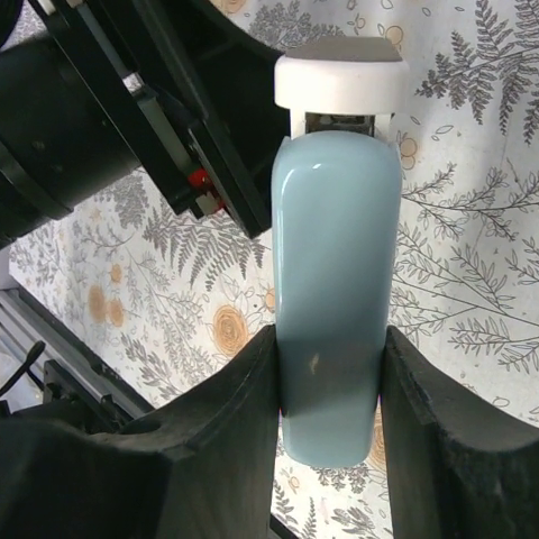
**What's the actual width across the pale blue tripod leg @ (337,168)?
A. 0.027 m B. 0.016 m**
A. 0.027 m

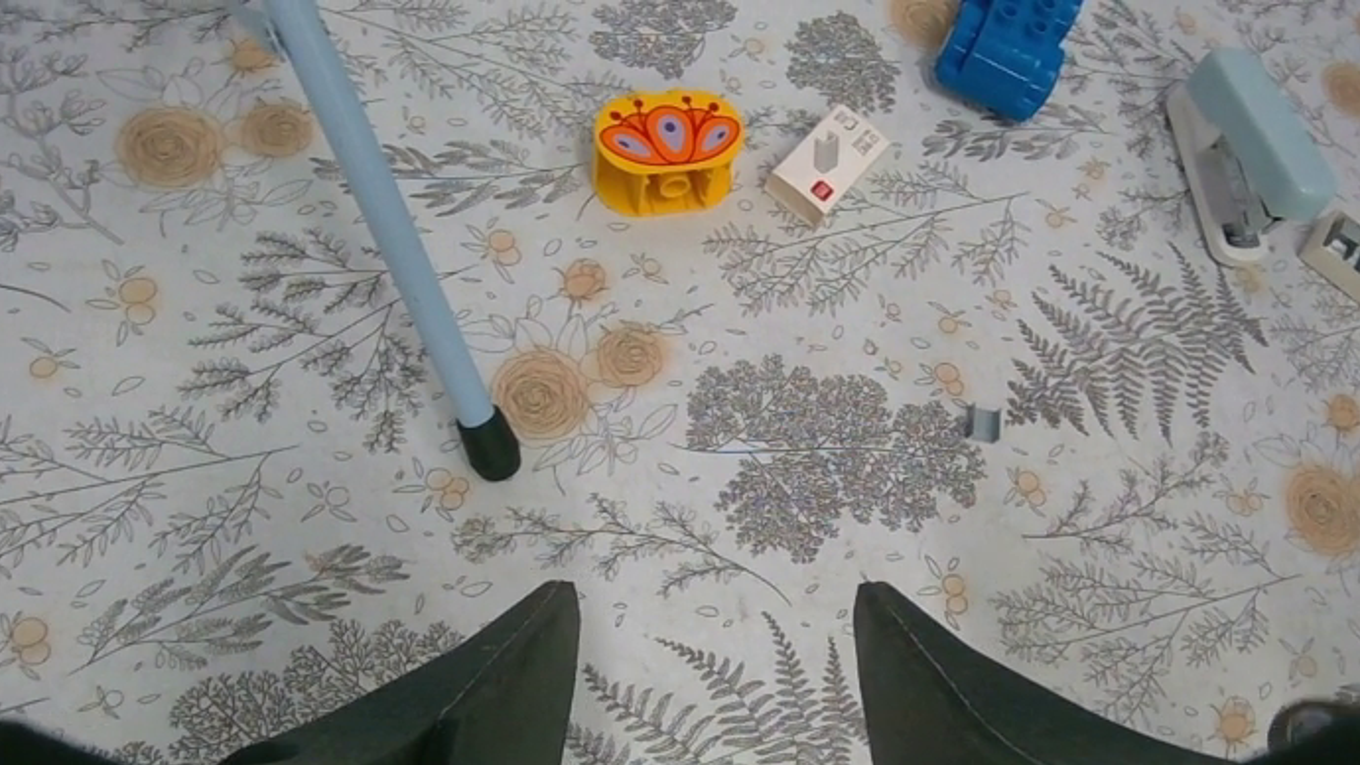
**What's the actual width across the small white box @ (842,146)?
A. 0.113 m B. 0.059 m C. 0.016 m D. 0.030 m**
D. 0.030 m

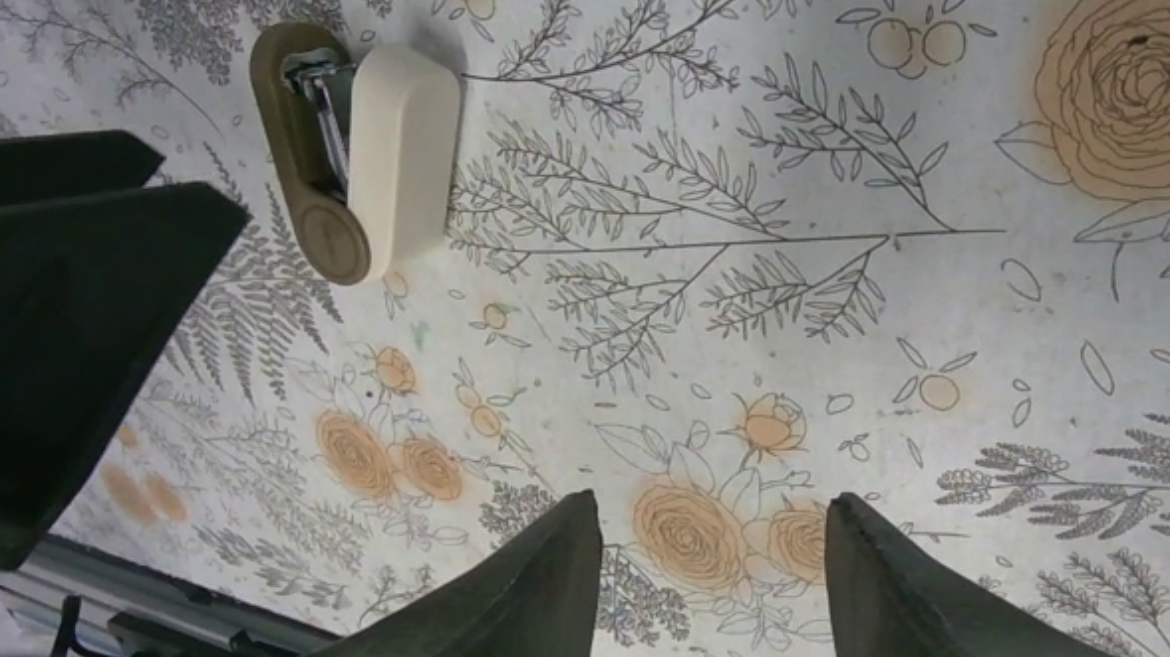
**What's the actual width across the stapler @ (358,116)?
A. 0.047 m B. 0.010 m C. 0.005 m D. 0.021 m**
A. 0.047 m

